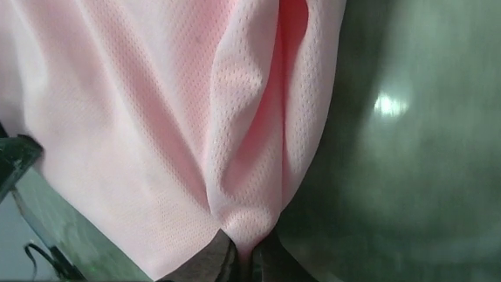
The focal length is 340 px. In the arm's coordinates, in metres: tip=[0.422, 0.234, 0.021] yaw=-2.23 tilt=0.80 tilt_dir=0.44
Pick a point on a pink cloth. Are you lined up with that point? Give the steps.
Pink cloth: at (171, 90)
Going straight down, the gripper lands at: (259, 215)
Gap right in the picture ~ -0.022 m
Gap up in the picture ~ 0.056 m
Picture right, in the arm's axes = (cos(yaw), sin(yaw)) = (cos(-2.23), sin(-2.23)) = (-0.612, -0.790)
Picture up, in the arm's axes = (-sin(yaw), cos(yaw)) = (0.790, -0.612)
Move = gap right * picture right + gap up * picture up = -0.022 * (-0.612, -0.790) + 0.056 * (0.790, -0.612) = (0.058, -0.017) m
Goal = tip + move = (0.422, 0.234) + (0.058, -0.017) = (0.480, 0.217) m
Distance to move = sqrt(0.058**2 + (-0.017)**2) = 0.060 m
Lined up (within 0.02 m)? 0.060 >= 0.02, so no
